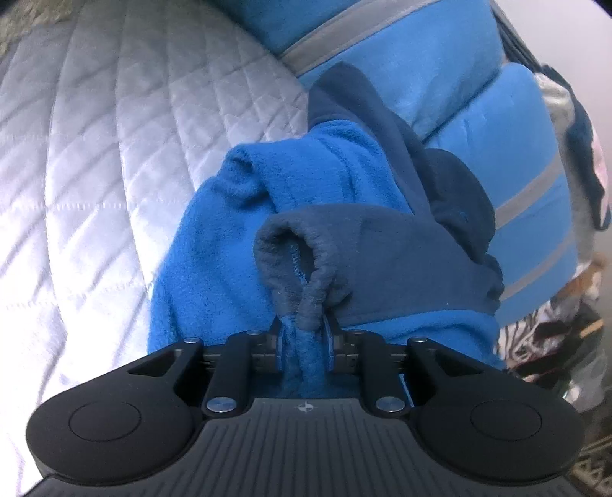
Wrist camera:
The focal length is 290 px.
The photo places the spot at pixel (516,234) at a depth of 41.8 centimetres.
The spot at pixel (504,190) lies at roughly 37.1 centimetres from the camera.
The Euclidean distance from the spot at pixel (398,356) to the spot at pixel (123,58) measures 23.7 centimetres.
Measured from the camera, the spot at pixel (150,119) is 13.8 centimetres away.
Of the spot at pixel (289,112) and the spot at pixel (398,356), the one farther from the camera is the spot at pixel (289,112).
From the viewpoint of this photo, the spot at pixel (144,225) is 11.6 centimetres away.
